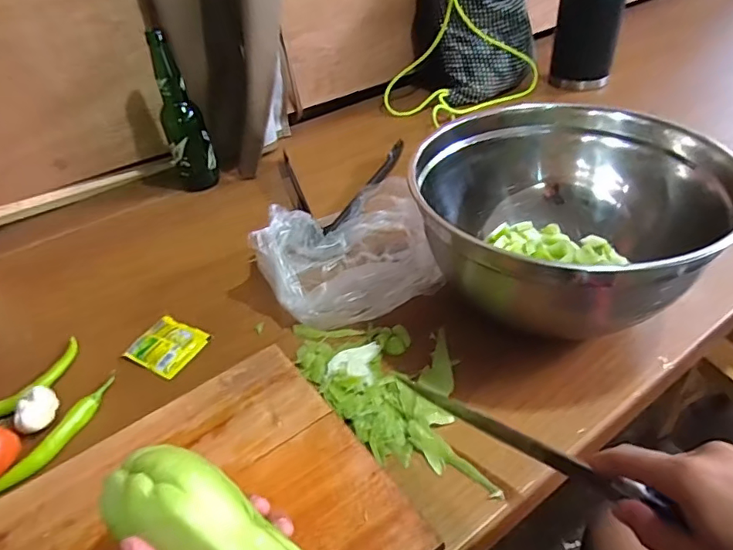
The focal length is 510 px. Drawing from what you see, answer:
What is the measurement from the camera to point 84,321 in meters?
0.646

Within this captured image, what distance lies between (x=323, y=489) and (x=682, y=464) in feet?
0.843

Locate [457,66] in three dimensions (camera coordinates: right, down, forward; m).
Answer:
(0.186, -0.424, 1.031)

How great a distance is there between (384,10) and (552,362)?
2.665ft

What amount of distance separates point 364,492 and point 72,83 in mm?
736

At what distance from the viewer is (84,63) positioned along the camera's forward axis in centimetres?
76.4

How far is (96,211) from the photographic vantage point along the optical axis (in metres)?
0.848

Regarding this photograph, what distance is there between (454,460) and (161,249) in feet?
1.735

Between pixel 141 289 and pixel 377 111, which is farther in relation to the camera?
pixel 377 111

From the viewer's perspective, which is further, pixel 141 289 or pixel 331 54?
pixel 331 54

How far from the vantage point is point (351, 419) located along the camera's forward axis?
0.469 metres

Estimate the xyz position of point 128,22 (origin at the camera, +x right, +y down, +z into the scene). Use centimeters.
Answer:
(-36.0, -38.3, 76.6)

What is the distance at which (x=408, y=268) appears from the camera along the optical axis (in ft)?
1.869

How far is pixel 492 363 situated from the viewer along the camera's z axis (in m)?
0.539

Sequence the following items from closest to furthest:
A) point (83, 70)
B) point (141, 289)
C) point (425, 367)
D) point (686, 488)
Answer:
point (686, 488) < point (425, 367) < point (141, 289) < point (83, 70)

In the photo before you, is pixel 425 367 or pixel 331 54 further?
pixel 331 54

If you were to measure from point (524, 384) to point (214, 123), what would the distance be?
67.3 cm

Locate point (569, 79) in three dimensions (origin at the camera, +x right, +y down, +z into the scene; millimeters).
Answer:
(439, -421, 1092)

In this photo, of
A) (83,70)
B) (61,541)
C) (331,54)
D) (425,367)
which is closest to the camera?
(61,541)

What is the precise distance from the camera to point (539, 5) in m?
1.276

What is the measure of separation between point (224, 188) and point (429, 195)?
432mm

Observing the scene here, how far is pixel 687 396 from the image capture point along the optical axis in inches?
49.17

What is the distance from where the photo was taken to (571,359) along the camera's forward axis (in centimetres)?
52.3
